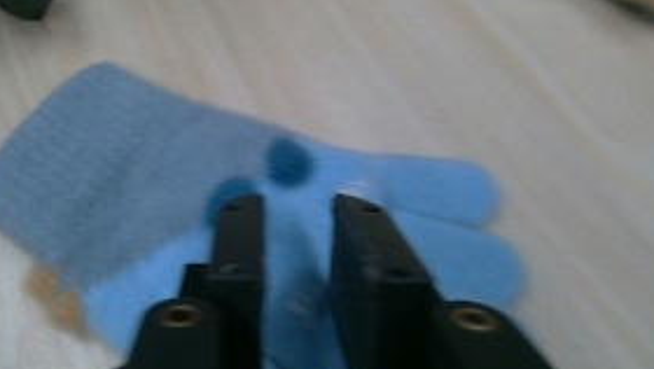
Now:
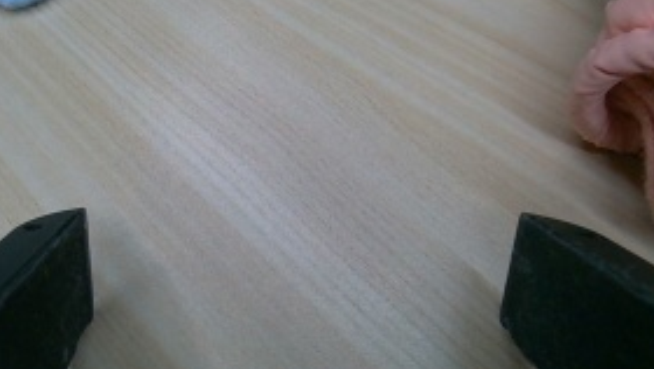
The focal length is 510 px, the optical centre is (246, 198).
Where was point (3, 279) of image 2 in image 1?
on the gripper
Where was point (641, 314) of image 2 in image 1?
on the gripper
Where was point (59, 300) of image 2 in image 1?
on the gripper
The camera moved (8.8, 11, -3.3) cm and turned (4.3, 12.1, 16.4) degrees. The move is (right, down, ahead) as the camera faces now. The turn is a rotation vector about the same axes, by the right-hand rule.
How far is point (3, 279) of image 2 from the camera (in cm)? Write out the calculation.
Match in image 1: it moves with the camera, so can't triangulate
Depth by eye: about 6.2 cm
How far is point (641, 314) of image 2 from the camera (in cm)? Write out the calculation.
Match in image 1: it moves with the camera, so can't triangulate
Depth by eye: about 6.1 cm
